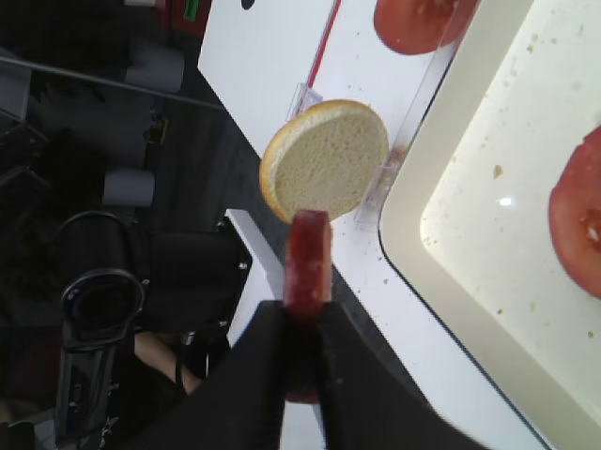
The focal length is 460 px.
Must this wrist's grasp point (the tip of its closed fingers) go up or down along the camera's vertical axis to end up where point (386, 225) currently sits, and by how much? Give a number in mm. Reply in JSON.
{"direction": "up", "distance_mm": 24}

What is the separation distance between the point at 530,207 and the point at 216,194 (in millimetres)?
2268

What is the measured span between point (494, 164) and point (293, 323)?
0.563ft

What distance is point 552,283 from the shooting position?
20.7 cm

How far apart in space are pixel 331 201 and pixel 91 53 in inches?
114.73

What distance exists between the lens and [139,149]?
11.339 feet

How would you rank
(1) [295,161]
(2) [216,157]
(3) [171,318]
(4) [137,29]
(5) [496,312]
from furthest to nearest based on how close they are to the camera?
(4) [137,29] → (2) [216,157] → (3) [171,318] → (1) [295,161] → (5) [496,312]

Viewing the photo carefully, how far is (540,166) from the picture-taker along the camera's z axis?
0.22 metres

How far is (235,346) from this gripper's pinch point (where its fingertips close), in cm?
3.1

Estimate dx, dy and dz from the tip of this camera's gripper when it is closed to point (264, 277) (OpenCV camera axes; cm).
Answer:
(-3.4, 2.7, 28.8)

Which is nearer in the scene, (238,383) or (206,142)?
(238,383)

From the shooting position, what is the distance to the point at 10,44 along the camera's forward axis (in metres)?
2.57

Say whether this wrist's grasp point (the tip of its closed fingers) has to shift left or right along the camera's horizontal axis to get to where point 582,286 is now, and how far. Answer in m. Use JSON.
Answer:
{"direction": "right", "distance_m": 0.101}

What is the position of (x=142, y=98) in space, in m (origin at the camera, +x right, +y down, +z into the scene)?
(-1.168, -0.813, 3.346)

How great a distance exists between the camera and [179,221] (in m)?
2.96

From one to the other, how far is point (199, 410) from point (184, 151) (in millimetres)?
3033

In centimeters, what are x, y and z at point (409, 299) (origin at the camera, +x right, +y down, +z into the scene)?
(6.6, 5.5, 28.5)

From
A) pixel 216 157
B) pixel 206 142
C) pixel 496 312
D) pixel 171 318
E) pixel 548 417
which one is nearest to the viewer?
pixel 548 417

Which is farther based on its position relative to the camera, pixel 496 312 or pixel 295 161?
pixel 295 161

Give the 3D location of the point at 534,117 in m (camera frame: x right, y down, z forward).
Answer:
(0.111, -0.045, 0.221)

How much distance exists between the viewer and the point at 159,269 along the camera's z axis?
1.295ft

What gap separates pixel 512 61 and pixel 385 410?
0.22 metres

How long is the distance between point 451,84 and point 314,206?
0.11 metres

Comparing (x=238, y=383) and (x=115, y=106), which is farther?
(x=115, y=106)

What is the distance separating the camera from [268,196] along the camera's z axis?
0.28 metres

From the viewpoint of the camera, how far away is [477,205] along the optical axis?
246 mm

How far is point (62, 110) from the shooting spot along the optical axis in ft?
10.30
